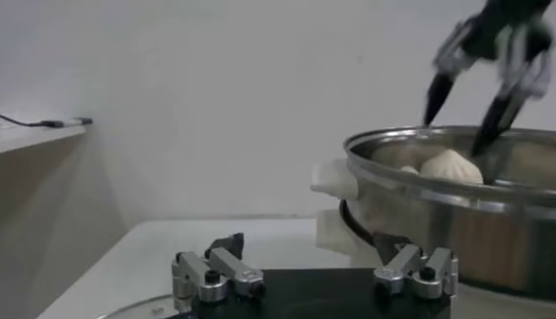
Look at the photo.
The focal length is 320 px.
Question: Guess how far point (366, 109) is from the lens.
Answer: about 64 centimeters

Question: Estimate depth: point (196, 217).
Answer: about 72 centimeters

Question: Please report the distance between the lens and point (272, 30).
Answer: about 62 centimeters

Question: What distance separates point (366, 109) from point (109, 24)?
Answer: about 52 centimeters

Question: I want to know how far point (96, 69) is from the camera.
Answer: about 65 centimeters

Question: Depth to point (109, 24), please.
Answer: about 63 centimeters

